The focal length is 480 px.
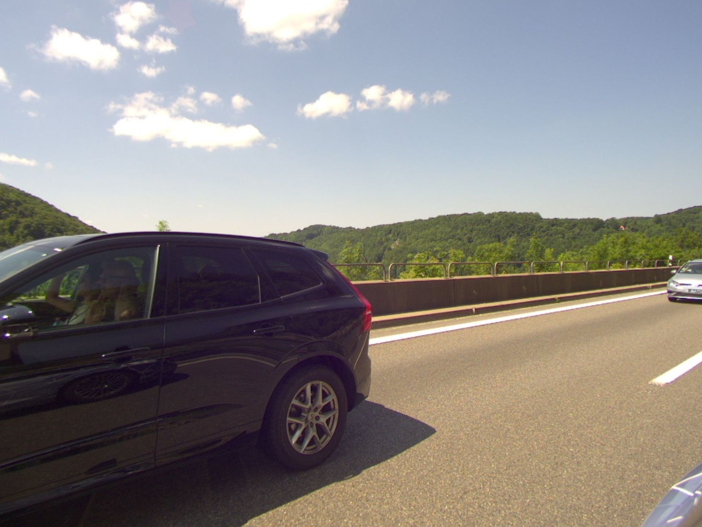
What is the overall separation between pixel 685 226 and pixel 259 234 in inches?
3143

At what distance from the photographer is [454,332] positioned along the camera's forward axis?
9336mm

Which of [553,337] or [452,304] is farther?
[452,304]

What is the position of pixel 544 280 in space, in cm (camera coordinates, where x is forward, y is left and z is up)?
(1680, -647, -55)

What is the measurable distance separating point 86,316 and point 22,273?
1.15 m

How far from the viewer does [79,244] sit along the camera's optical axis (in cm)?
297

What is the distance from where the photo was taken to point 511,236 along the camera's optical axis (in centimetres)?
3507

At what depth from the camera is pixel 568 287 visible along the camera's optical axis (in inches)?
717

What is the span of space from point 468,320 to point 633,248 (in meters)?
36.5

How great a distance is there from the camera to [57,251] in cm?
295

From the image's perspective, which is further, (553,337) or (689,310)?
(689,310)

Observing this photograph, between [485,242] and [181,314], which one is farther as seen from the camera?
[485,242]

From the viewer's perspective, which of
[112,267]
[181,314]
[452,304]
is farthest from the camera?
[452,304]

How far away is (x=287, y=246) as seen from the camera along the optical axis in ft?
11.9

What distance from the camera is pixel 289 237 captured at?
141 inches

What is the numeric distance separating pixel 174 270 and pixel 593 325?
9974mm

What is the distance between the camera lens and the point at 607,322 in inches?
444

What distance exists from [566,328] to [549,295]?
5975 mm

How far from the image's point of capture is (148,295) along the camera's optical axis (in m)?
3.10

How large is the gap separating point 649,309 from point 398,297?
7724 millimetres

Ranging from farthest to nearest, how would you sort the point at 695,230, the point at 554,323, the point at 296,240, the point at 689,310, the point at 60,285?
the point at 695,230 → the point at 689,310 → the point at 554,323 → the point at 296,240 → the point at 60,285

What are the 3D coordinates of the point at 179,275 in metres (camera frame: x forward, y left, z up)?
(3.07, 1.14, -0.08)

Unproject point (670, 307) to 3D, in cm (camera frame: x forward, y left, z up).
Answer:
(1471, -911, -120)
